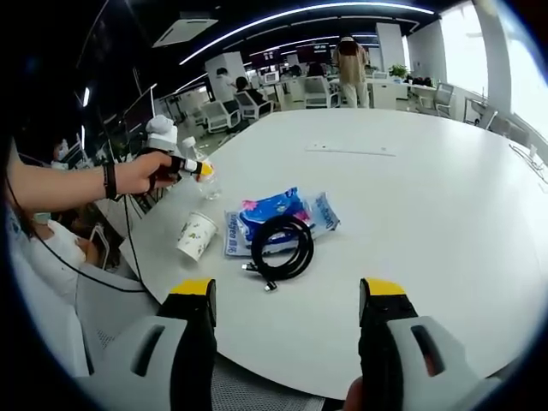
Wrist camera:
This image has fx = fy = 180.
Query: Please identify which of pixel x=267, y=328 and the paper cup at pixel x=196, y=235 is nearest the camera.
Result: Pixel x=267, y=328.
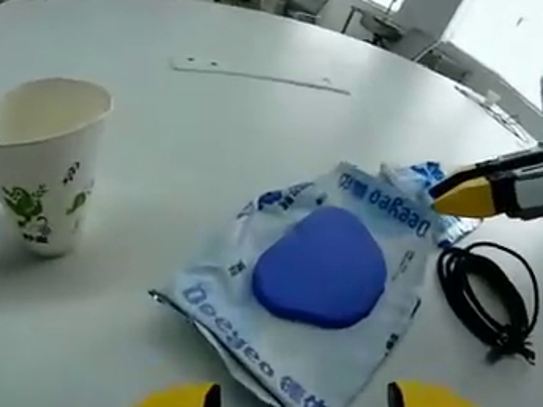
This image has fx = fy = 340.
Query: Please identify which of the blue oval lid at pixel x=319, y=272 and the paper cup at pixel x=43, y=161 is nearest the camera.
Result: The paper cup.
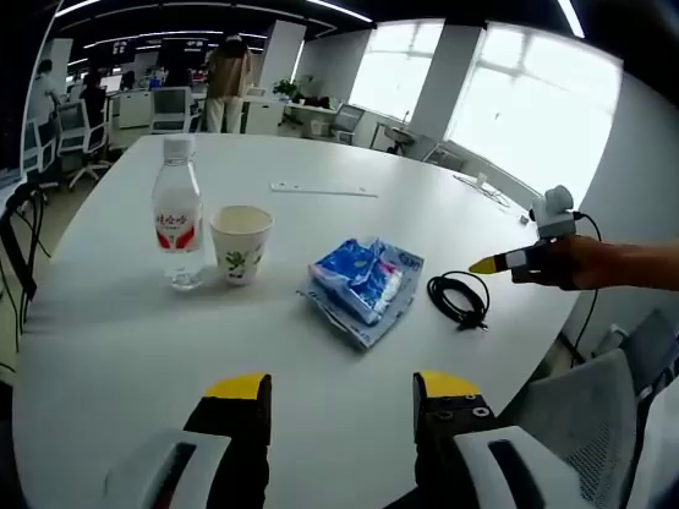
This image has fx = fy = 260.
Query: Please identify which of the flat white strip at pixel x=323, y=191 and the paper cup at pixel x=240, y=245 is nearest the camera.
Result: The paper cup.
